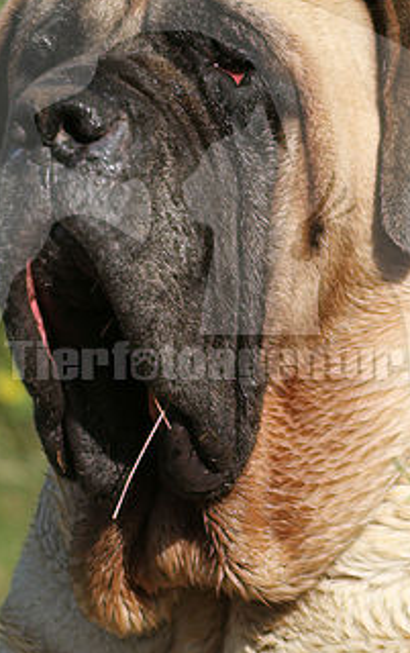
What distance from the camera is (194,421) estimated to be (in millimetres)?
4975

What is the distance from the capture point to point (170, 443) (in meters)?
5.05

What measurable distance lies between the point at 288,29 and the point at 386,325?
0.52 meters

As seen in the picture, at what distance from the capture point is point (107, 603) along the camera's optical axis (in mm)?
5235

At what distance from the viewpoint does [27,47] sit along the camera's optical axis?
552 cm

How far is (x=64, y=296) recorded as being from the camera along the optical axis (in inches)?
204

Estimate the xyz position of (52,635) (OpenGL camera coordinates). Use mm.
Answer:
(-271, -547, -5505)

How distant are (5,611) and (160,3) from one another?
1184 mm

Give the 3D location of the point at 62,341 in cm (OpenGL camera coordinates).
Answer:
(-24, -3, -532)

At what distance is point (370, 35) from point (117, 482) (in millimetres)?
865

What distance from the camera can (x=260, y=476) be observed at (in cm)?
512

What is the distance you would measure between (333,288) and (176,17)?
58 cm

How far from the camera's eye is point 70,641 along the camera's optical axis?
17.9ft

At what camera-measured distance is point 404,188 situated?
16.0 ft

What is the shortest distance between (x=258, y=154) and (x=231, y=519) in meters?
0.60

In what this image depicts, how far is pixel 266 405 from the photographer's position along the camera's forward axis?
5.07m

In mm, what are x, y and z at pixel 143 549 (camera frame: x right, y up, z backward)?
(-104, -378, -5273)

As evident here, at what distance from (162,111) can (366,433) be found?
62 centimetres
